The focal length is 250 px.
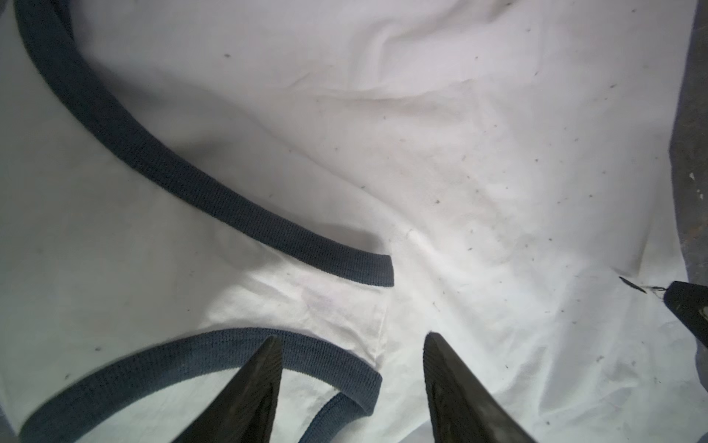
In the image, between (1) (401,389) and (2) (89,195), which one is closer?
(2) (89,195)

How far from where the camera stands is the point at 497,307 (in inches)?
7.19

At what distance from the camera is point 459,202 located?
0.561ft

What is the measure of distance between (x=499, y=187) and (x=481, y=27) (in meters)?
0.104

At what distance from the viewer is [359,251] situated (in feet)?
0.493

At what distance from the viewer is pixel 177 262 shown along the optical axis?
0.431 feet

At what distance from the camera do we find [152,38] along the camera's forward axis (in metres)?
0.127

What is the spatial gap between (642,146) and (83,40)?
0.394 meters

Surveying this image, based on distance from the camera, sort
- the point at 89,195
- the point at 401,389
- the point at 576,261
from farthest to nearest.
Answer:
the point at 576,261, the point at 401,389, the point at 89,195

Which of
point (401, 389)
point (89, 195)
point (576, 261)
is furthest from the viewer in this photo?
point (576, 261)

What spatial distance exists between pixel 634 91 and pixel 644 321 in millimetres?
189

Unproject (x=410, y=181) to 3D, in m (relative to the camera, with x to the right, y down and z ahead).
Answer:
(0.037, -0.020, 0.161)

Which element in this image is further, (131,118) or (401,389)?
(401,389)

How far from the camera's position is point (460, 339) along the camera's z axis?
0.577 feet

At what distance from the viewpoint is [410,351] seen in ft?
0.544

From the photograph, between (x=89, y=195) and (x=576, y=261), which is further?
(x=576, y=261)

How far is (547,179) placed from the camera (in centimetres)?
19.0

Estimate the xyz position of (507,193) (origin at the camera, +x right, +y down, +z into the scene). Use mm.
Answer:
(113, -14, 181)

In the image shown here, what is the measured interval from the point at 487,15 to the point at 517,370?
245 millimetres

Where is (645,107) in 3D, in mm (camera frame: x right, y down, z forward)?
(251, -85, 212)

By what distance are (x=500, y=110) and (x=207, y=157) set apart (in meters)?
0.194

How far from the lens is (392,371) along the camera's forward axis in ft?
0.535
